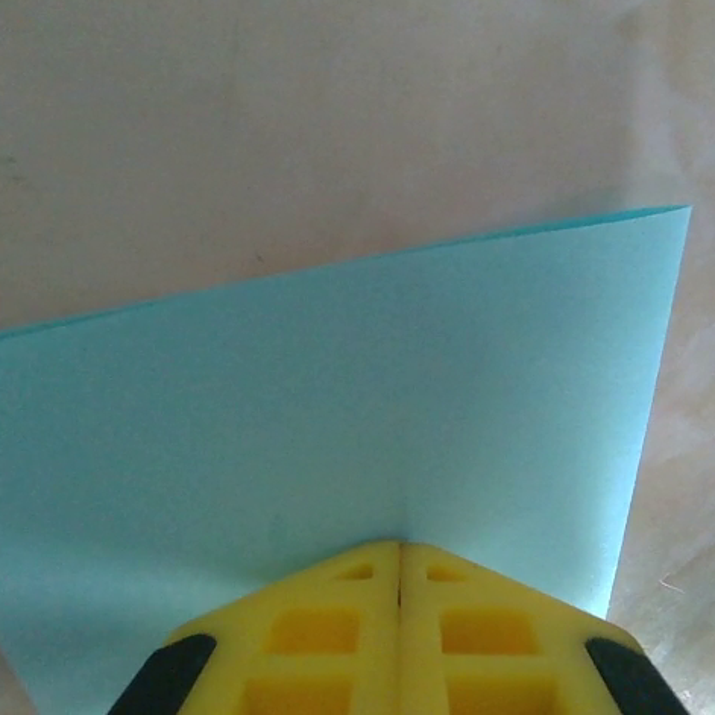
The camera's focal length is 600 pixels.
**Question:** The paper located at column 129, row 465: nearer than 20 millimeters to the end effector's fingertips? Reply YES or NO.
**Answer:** NO.

